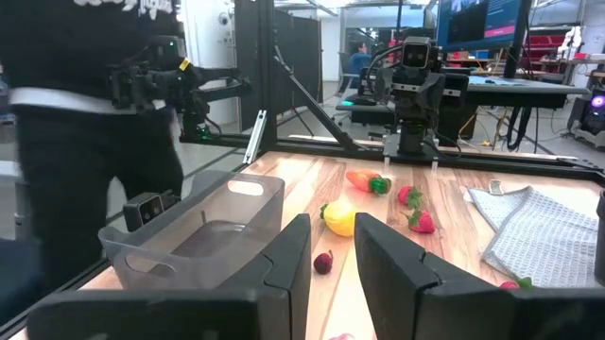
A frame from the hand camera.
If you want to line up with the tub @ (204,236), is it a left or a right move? left
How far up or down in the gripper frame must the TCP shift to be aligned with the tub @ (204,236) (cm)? down 18.6
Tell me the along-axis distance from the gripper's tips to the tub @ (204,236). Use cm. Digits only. 28.2
